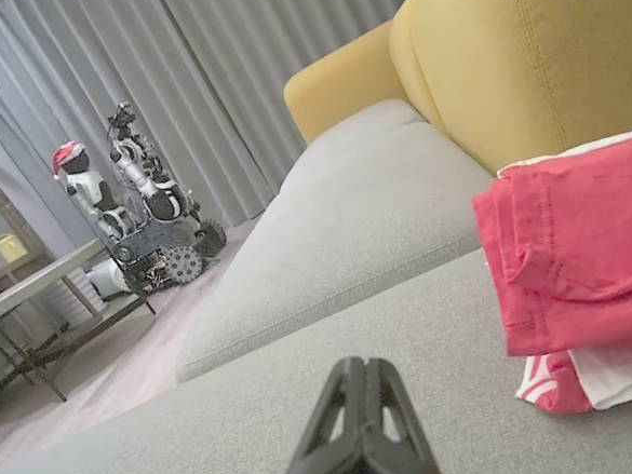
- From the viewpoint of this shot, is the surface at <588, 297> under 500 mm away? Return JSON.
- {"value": true}
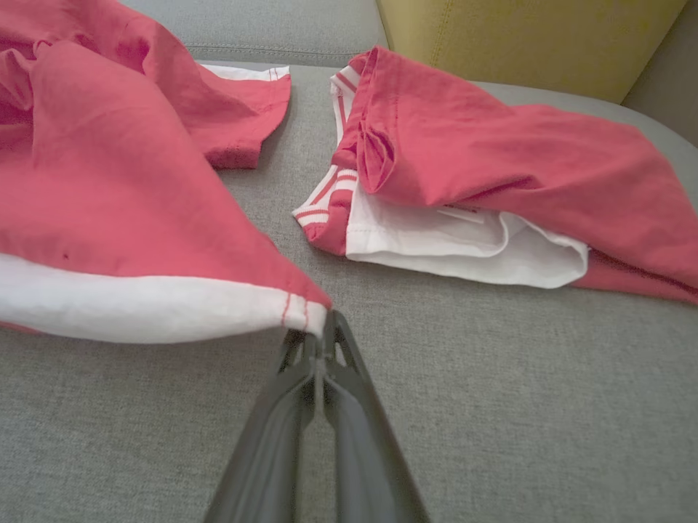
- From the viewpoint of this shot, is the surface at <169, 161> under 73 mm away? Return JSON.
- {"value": false}
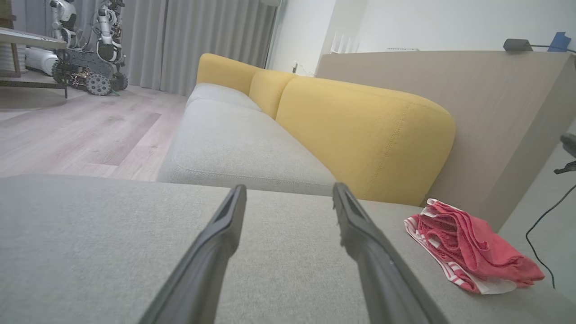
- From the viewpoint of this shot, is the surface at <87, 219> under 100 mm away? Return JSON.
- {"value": false}
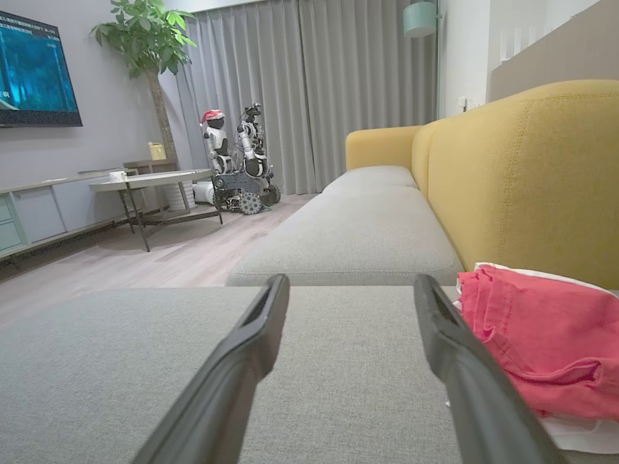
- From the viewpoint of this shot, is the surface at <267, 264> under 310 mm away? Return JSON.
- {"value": false}
